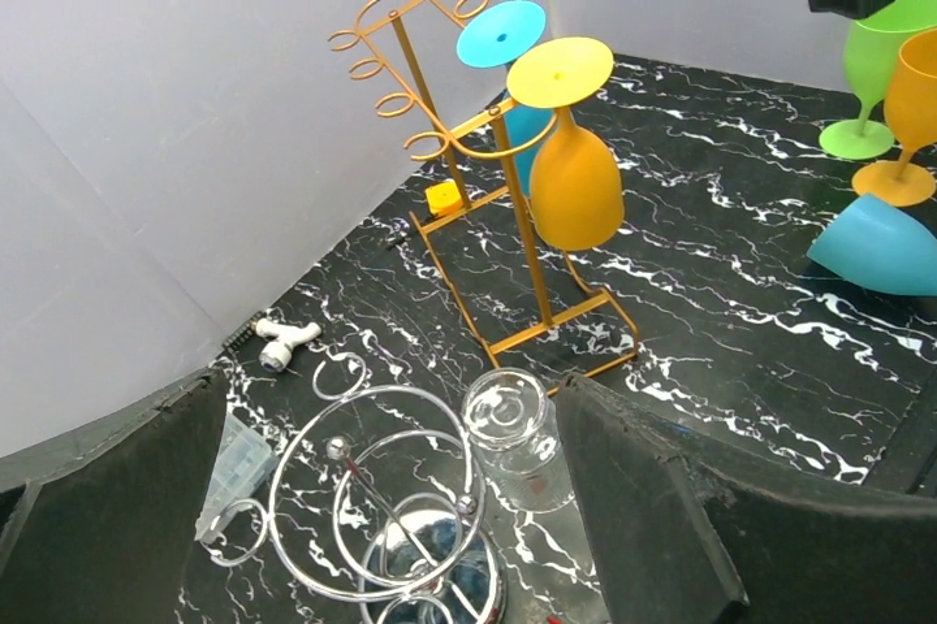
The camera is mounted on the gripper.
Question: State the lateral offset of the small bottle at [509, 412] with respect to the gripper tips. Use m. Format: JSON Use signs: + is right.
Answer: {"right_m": 0.074}

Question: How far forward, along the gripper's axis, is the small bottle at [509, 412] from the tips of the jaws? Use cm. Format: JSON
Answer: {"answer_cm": 10.2}

